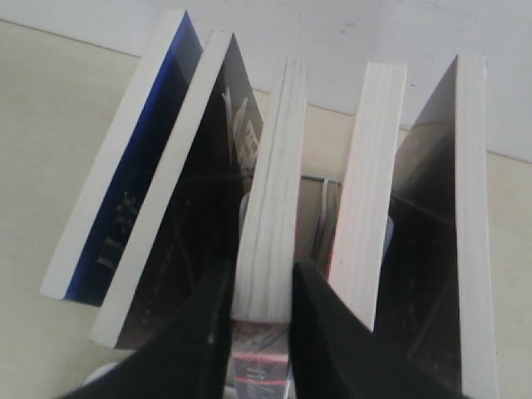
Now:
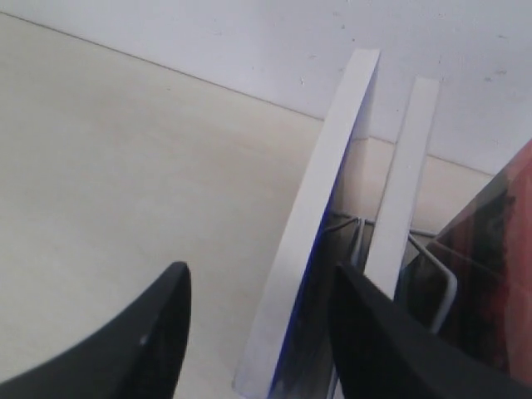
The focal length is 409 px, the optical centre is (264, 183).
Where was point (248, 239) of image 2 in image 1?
hidden
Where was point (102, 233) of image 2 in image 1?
[13, 201]
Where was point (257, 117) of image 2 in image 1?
hidden
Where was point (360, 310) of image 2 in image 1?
on the gripper
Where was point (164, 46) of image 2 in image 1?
[59, 14]
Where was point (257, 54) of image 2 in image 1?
[145, 16]
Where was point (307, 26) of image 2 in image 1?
out of view
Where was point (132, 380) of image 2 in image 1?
on the gripper
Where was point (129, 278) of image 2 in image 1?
[41, 241]
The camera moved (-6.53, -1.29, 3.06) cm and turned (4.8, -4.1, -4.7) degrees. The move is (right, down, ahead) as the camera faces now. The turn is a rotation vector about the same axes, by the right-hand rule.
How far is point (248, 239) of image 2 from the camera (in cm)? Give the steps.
In image 1: hidden, so can't triangulate
Depth by eye ≈ 36.2 cm
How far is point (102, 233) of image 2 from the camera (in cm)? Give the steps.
In image 1: (13, 201)
Lens distortion: small
Without the rotation = (13, 201) rotated by (-4.8, 4.1, 4.7) degrees = (49, 215)
Disparity in x = 49 - 102 = -53 px
Pixels from centre = 49 - 264 = -215 px
Depth = (focal length · move right - pixels from centre · move ahead) / disparity = (409 · (-6.53) - (-215) · 3.06) / (-53) = (-2670.77 - (-657.9)) / (-53) = -2012.87 / (-53) = 38.0 cm
